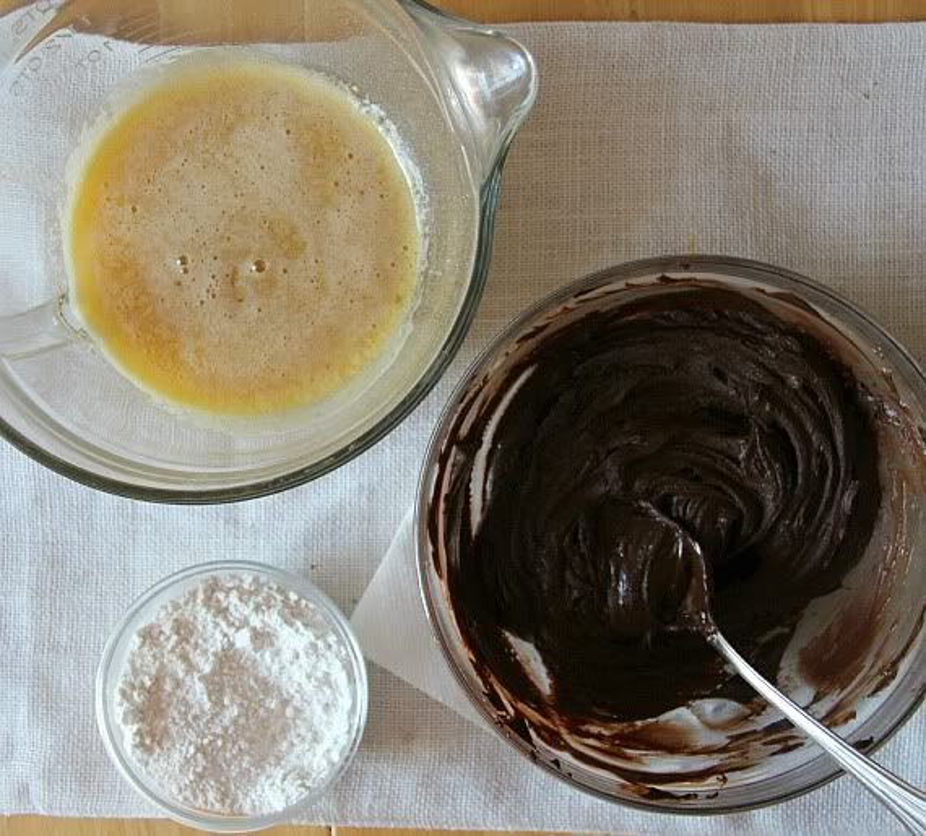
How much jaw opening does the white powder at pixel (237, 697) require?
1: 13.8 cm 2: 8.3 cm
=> 2
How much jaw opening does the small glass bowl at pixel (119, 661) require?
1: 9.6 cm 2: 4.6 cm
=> 1
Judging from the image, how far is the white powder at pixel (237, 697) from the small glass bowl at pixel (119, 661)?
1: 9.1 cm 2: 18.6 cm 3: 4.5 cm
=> 3
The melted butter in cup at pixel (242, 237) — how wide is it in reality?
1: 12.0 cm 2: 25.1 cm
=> 1
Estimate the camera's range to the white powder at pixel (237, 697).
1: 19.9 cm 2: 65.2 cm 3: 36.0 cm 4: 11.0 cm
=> 2
